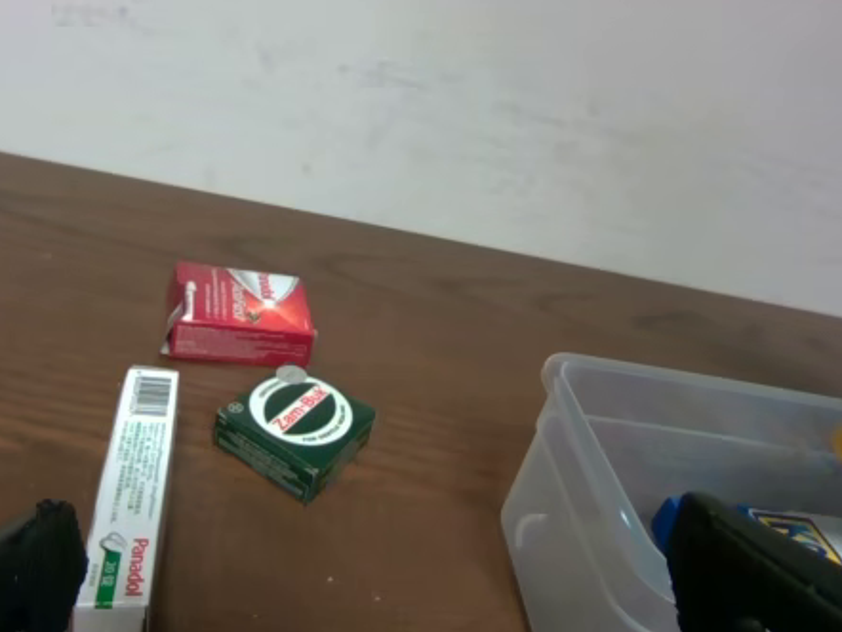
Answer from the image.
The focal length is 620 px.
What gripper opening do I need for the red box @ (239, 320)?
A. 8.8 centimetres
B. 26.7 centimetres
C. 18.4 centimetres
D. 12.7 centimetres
A.
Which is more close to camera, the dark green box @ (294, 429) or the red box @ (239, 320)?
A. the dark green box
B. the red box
A.
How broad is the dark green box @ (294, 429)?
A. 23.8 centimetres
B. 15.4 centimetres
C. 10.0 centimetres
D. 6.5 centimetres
D.
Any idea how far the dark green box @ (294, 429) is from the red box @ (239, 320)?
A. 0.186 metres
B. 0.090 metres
B.
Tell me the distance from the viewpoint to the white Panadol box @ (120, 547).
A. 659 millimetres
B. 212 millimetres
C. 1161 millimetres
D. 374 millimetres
B.
